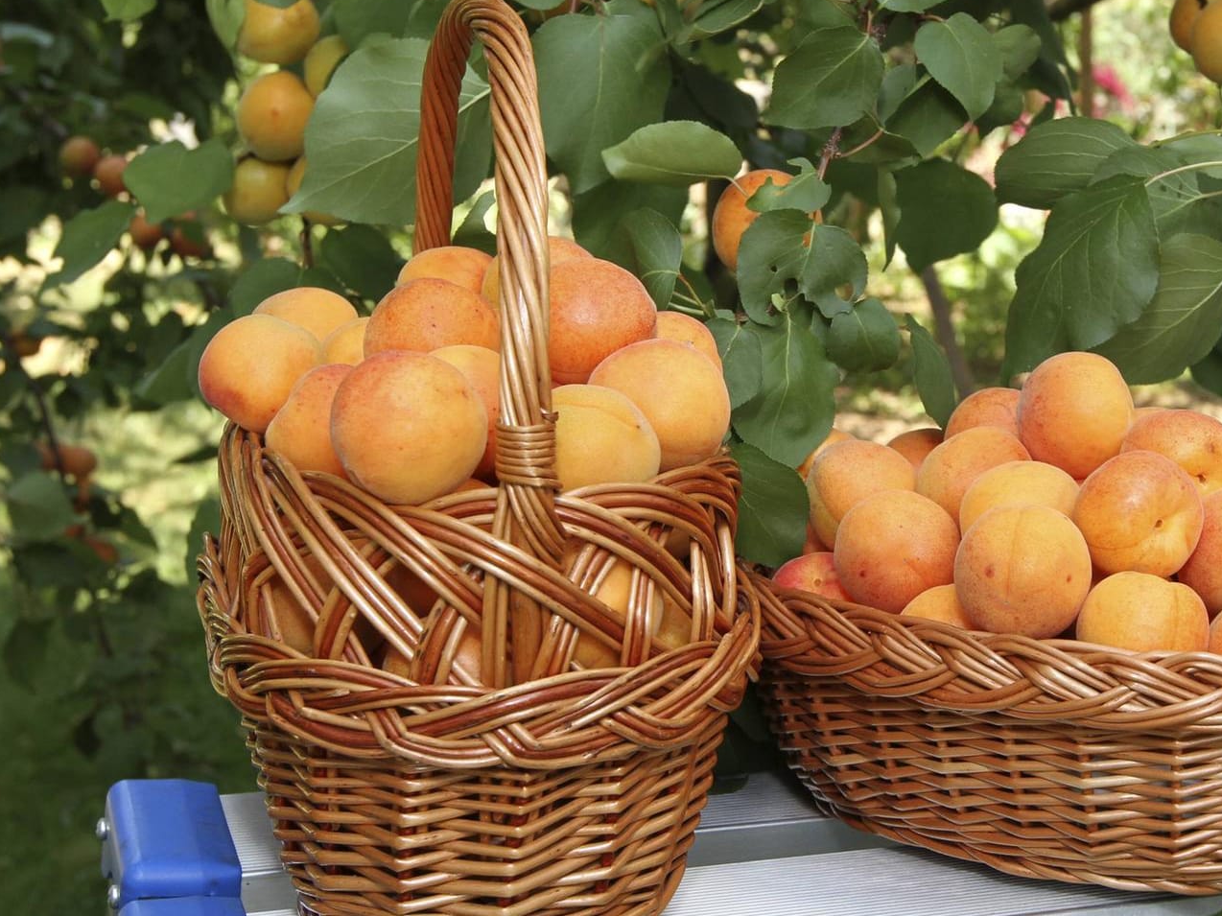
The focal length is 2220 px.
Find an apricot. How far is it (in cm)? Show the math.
Location: (407, 426)
Opposite edges: (339, 384), (477, 467)
Size in the image = √((477 − 339)² + (467 − 384)²) = 161 px
Real size ≈ 5.1 cm
Depth = focal length × real size / size in the image = 2220 × 5.1 / 161 = 70.3 cm
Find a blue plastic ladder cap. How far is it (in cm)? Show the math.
Location: (172, 843)
Opposite edges: (108, 791), (240, 902)
Size in the image = √((240 − 108)² + (902 − 791)²) = 172 px
Real size ≈ 6.1 cm
Depth = focal length × real size / size in the image = 2220 × 6.1 / 172 = 78.7 cm
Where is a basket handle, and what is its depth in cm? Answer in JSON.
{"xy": [514, 290], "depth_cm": 71.8}
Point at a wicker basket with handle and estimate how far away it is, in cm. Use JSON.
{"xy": [1115, 732], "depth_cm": 77.2}
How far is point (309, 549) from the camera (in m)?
0.726
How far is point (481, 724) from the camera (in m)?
0.705
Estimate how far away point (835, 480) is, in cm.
88.4
